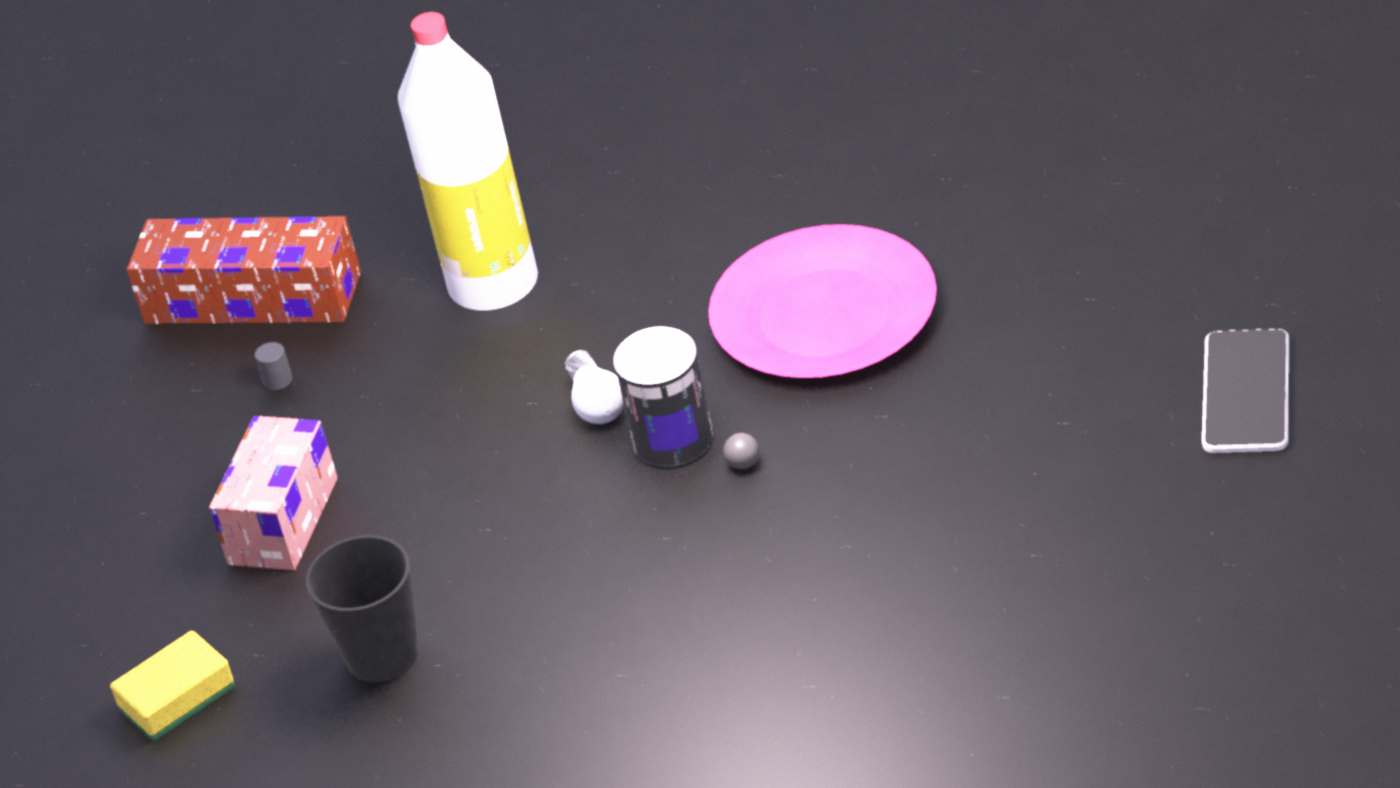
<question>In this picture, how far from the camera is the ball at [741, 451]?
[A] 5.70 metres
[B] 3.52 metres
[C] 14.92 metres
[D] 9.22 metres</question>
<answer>B</answer>
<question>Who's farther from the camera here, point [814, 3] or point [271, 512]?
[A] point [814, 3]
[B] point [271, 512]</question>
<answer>A</answer>
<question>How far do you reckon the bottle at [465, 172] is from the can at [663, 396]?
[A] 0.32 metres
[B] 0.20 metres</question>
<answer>A</answer>
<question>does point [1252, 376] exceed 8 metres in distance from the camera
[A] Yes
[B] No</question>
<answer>B</answer>
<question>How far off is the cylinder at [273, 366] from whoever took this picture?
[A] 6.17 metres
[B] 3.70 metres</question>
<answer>B</answer>
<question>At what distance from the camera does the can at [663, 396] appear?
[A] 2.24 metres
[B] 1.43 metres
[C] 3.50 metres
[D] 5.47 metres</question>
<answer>C</answer>
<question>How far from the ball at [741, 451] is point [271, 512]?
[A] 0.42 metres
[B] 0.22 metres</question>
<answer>A</answer>
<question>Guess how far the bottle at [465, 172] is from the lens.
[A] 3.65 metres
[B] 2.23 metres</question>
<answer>A</answer>
